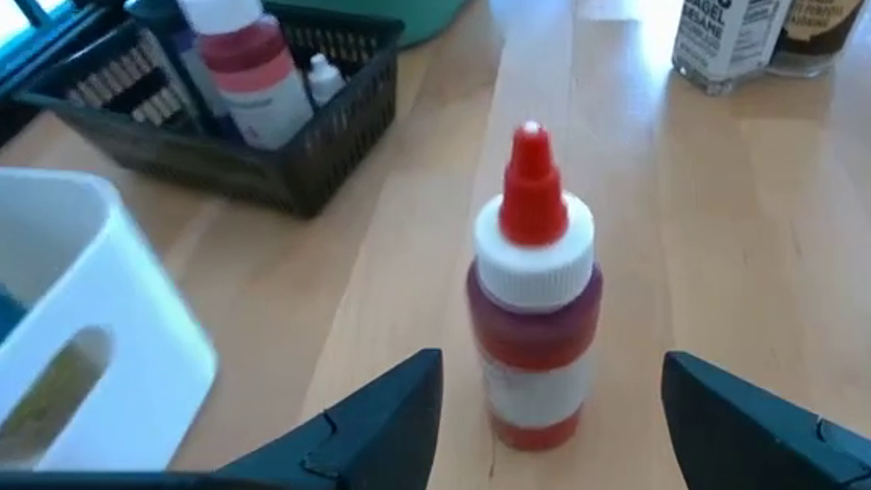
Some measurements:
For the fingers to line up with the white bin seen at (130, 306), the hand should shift 0.12 meters left.
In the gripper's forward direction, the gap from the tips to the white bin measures 0.05 meters.
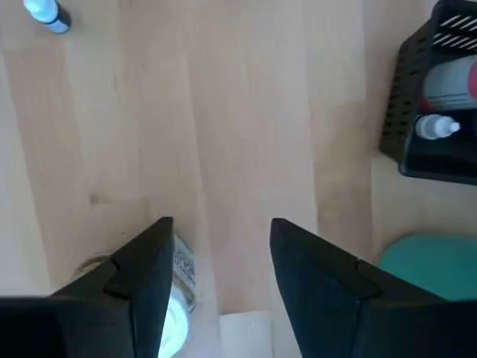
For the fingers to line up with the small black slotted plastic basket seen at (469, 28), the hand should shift 0.18 meters right.
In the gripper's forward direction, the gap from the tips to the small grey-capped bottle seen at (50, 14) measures 0.15 meters.
